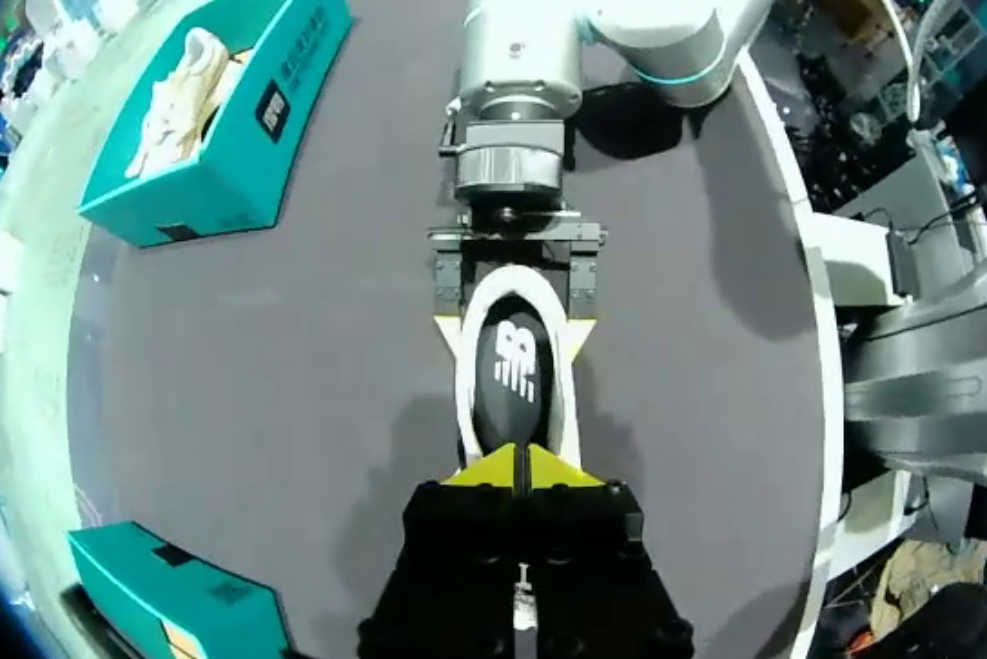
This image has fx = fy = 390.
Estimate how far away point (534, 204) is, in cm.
24.1
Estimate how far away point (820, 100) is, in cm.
147.6
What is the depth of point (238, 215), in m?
0.301
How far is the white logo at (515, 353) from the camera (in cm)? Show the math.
Physical span ≈ 4.8 cm
Edges: (513, 391), (517, 328)
Apparent span = √((517 − 513)² + (391 − 328)²) = 63 px
Distance = focal length × physical span / apparent span = 390 × 4.8 / 63 = 29.7 cm
